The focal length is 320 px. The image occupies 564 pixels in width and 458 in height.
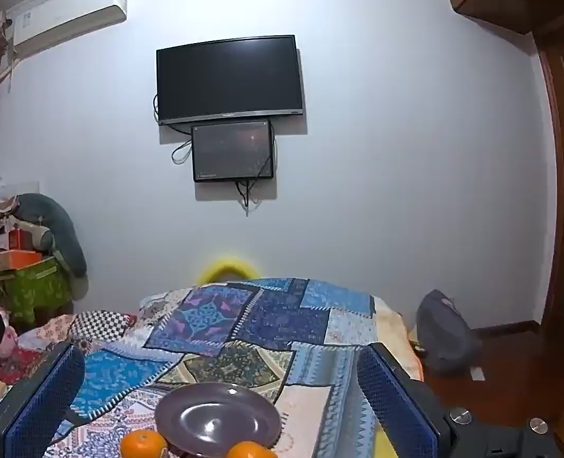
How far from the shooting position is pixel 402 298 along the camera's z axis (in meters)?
1.71

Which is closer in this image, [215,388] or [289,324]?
[215,388]

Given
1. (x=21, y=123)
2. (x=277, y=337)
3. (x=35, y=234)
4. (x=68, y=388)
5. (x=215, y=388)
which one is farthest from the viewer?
(x=21, y=123)

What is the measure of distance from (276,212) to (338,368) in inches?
43.70

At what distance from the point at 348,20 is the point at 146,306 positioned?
1720 mm

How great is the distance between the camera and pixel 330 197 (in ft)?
5.35

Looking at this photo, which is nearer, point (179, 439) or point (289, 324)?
point (179, 439)

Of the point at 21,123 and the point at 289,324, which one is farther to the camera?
the point at 21,123

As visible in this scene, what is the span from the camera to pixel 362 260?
1676 millimetres

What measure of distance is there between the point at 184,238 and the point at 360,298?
105.7 centimetres

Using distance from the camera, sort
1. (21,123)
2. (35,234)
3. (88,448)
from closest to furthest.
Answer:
(88,448), (35,234), (21,123)

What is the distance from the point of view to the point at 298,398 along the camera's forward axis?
0.52 m

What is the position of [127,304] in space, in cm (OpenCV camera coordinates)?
(-88.1, 43.2, 168.2)

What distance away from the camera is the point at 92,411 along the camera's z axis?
40.0 centimetres

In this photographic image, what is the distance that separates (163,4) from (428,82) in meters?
1.54

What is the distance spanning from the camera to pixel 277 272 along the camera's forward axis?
5.501 feet

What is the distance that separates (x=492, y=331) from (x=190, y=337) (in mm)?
1965

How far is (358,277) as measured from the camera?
168.9 centimetres

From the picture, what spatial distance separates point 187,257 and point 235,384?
1201mm

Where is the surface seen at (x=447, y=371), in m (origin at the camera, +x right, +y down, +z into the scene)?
(0.869, 0.673, 1.373)

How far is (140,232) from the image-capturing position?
163.8cm

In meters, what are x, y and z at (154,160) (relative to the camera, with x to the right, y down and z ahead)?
(-0.657, -0.371, 1.596)

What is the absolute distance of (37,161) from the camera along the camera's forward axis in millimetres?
1570
